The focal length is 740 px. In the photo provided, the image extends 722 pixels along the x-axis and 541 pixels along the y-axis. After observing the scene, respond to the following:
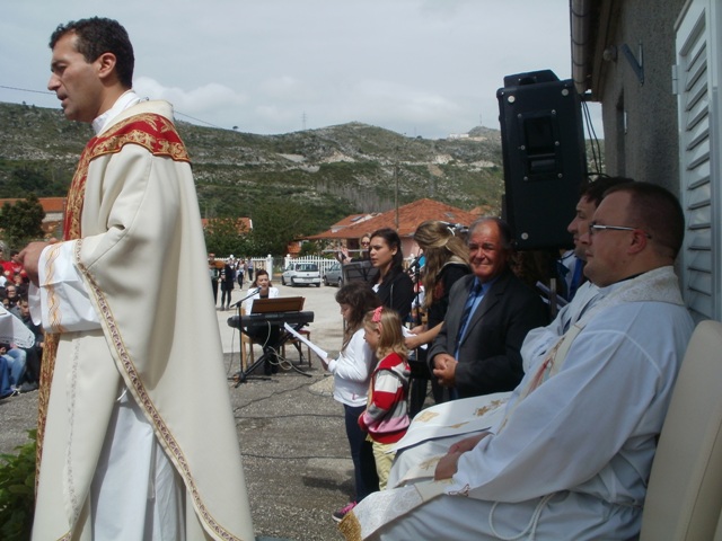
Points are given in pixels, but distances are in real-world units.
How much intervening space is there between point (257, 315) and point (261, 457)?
3951 mm

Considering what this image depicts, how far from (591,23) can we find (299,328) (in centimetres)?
542

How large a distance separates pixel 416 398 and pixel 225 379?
3.42 meters

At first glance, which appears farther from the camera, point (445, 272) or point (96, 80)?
point (445, 272)

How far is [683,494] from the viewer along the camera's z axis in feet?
5.42

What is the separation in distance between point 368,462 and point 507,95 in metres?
2.25

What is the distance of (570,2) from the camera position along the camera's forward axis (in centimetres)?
595

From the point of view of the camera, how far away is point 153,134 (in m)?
2.30

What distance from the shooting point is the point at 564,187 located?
407 cm

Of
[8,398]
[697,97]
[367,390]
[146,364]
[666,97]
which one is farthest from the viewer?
[8,398]

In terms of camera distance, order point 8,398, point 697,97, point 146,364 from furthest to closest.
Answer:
point 8,398, point 697,97, point 146,364

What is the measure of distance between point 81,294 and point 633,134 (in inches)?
167

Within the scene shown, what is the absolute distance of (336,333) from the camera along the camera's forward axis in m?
14.9

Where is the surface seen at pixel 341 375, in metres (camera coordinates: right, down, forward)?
(-0.12, 0.64, 4.49)

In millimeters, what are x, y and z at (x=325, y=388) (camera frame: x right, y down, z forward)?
(-423, 1403, 8812)

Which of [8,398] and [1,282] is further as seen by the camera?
[1,282]

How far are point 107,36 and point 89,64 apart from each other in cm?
12

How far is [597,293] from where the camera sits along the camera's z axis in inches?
105

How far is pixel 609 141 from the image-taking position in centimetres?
822

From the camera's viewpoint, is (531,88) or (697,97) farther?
(531,88)

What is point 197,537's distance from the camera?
2275 mm

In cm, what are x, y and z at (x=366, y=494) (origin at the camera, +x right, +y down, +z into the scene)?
(3, 131, 433)

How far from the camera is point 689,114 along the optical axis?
3.02 m
